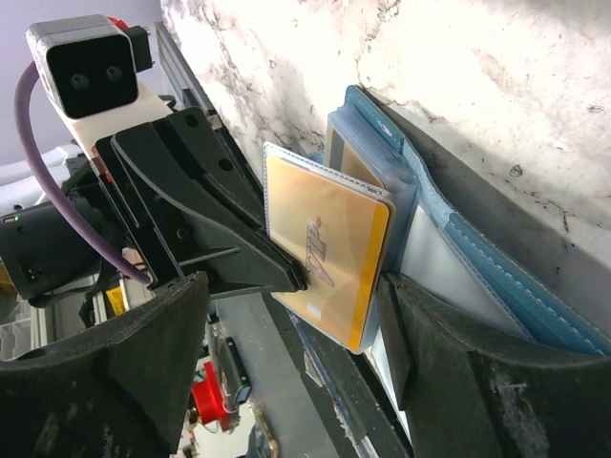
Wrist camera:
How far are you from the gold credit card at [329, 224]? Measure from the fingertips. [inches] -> 1.1 in.
